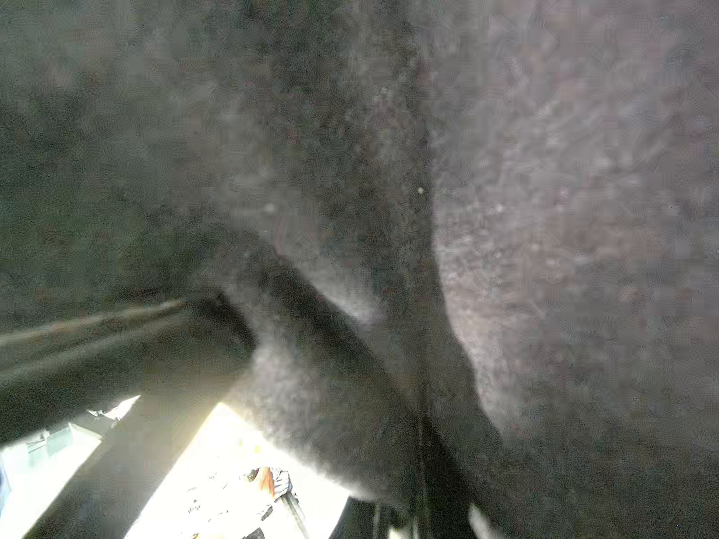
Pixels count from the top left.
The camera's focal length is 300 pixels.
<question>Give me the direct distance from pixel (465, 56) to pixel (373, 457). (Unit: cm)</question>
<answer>8.3 centimetres</answer>
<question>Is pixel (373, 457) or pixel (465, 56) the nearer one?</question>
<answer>pixel (465, 56)</answer>
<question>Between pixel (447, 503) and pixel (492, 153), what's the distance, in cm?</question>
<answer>7.1 centimetres</answer>
